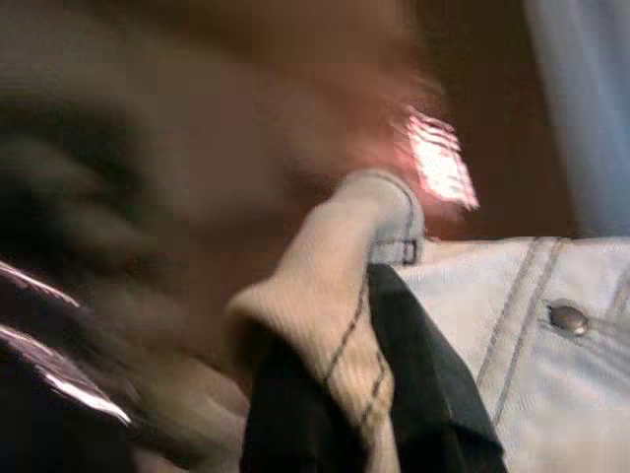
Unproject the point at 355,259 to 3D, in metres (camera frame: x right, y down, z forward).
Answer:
(0.007, 0.004, 0.072)

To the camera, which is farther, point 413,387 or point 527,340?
point 527,340

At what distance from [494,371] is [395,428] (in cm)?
4.8

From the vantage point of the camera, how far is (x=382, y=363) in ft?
0.196

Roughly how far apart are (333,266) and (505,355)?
0.054m

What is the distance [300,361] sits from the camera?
0.195 ft

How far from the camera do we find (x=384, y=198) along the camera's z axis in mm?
98

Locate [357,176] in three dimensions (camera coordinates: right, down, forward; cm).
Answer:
(1.0, -1.5, 10.3)

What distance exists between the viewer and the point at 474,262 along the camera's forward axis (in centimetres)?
10.5

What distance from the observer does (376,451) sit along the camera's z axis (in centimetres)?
5.5

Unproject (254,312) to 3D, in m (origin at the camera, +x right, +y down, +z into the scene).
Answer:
(-0.010, 0.012, 0.064)

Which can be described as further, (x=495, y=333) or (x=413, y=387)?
(x=495, y=333)

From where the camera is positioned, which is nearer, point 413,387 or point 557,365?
point 413,387

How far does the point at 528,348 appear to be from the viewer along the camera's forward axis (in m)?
0.094

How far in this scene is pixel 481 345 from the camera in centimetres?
9.5

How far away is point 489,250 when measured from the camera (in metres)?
0.108

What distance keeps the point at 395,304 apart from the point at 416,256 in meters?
0.038

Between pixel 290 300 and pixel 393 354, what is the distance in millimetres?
18

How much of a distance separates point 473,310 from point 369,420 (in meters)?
0.054

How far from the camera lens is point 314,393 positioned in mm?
56
